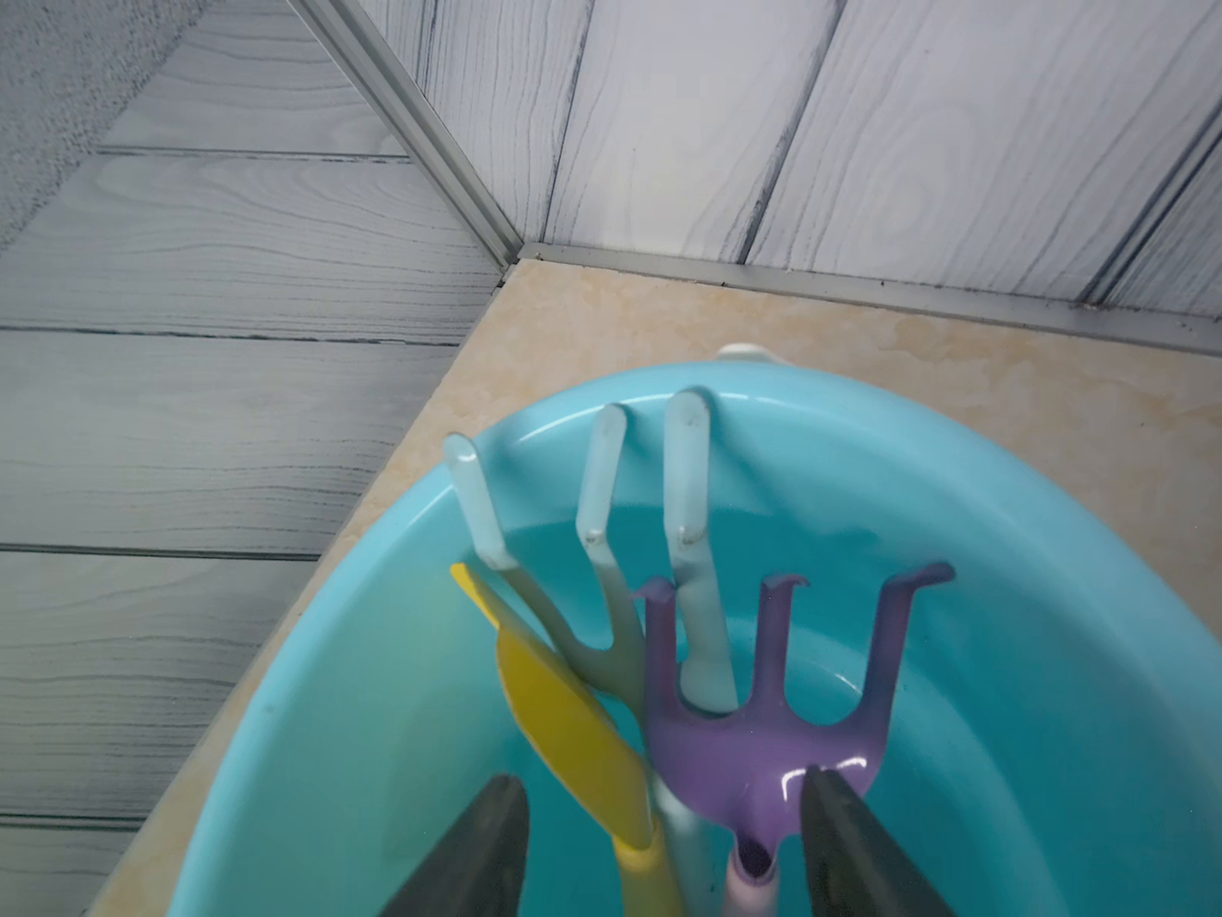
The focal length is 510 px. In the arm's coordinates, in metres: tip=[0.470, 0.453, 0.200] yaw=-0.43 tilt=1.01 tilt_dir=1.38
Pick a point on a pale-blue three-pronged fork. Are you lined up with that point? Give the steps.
Pale-blue three-pronged fork: pixel (690, 475)
Where the gripper would land, going straight down: (802, 786)
Gap right in the picture ≈ 0.007 m, after correcting for the viewing angle (in raw pixels, the point is left of the landing spot)
Gap up in the picture ≈ 0.056 m
Picture right, in the arm's axes = (cos(yaw), sin(yaw)) = (cos(-0.43), sin(-0.43)) = (0.909, -0.417)
Picture up, in the arm's axes = (-sin(yaw), cos(yaw)) = (0.417, 0.909)
Move = gap right × picture right + gap up × picture up = 0.007 × (0.909, -0.417) + 0.056 × (0.417, 0.909) = (0.030, 0.048) m
Target = tip + move = (0.470, 0.453) + (0.030, 0.048) = (0.500, 0.501) m
Length of the move = √(0.030² + 0.048²) = 0.057 m
Lined up (within 0.02 m)? 0.057 ≥ 0.02, so no
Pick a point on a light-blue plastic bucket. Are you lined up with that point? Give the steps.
Light-blue plastic bucket: pixel (975, 556)
Where the gripper would land, going straight down: (802, 786)
Gap right in the picture ≈ 0.063 m
Gap up in the picture ≈ 0.038 m
Picture right, in the arm's axes = (cos(yaw), sin(yaw)) = (cos(-0.43), sin(-0.43)) = (0.909, -0.417)
Picture up, in the arm's axes = (-sin(yaw), cos(yaw)) = (0.417, 0.909)
Move = gap right × picture right + gap up × picture up = 0.063 × (0.909, -0.417) + 0.038 × (0.417, 0.909) = (0.073, 0.008) m
Target = tip + move = (0.470, 0.453) + (0.073, 0.008) = (0.543, 0.461) m
Length of the move = √(0.073² + 0.008²) = 0.073 m
Lined up (within 0.02 m)? 0.073 ≥ 0.02, so no
